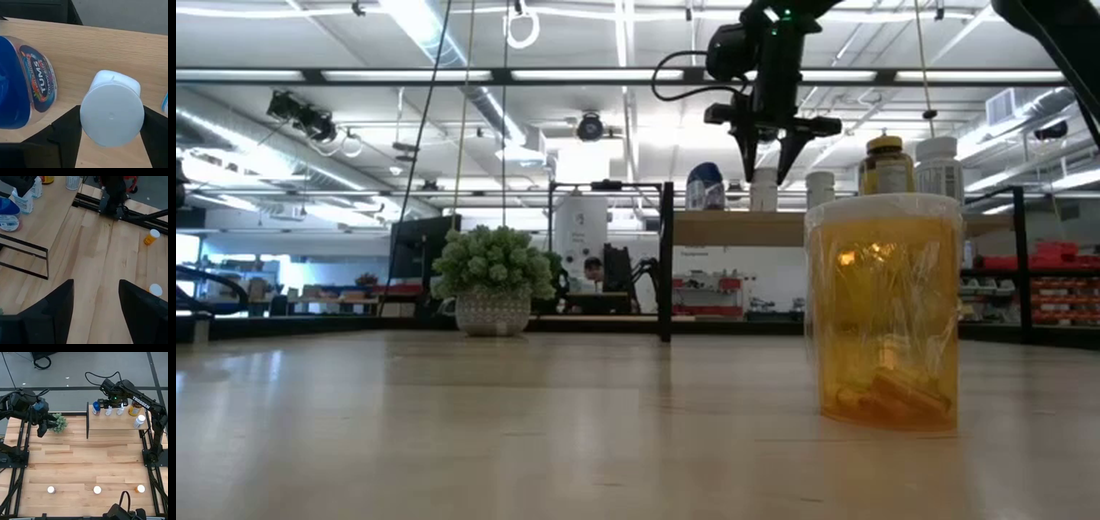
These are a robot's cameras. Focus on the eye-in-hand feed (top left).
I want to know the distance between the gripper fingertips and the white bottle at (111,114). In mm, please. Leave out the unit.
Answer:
20
